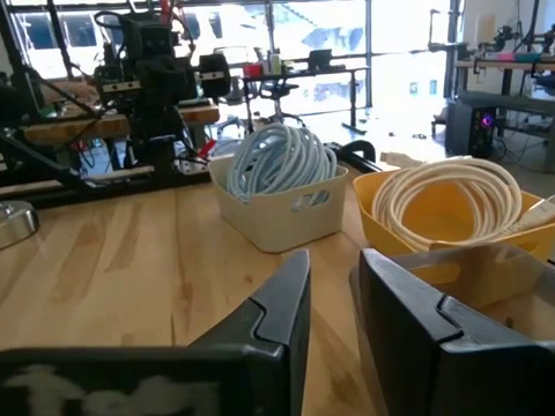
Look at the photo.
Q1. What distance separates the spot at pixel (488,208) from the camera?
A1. 399 mm

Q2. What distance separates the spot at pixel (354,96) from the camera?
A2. 4365 mm

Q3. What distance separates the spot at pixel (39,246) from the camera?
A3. 554 mm

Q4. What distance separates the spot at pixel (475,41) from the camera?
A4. 3499 mm

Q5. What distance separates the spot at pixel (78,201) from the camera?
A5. 710 mm

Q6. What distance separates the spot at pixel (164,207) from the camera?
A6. 651 mm

